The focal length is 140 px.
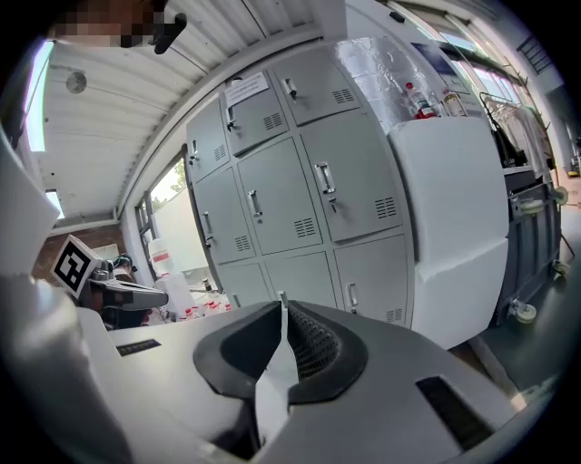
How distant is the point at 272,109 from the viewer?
44.3 centimetres

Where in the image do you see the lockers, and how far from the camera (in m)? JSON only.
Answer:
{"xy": [291, 196], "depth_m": 0.492}

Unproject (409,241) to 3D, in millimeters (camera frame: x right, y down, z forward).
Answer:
(418, 31, 388)

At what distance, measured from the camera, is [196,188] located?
2.062ft

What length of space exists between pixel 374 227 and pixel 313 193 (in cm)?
23.9

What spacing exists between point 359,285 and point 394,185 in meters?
0.38

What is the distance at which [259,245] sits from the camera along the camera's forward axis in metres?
0.57

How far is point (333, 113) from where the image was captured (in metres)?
0.39

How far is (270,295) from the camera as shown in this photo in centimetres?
59.9

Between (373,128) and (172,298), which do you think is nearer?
(373,128)

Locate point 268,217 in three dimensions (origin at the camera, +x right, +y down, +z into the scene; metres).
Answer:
(-0.085, -0.062, 0.535)

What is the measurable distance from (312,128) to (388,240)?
48.0 centimetres

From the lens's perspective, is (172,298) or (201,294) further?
(201,294)

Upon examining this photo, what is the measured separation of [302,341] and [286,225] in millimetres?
448

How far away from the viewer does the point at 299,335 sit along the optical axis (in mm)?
88

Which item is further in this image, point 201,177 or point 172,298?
point 172,298

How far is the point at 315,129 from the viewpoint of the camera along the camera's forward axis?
0.42 m

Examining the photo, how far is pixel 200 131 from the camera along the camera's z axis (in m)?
0.57
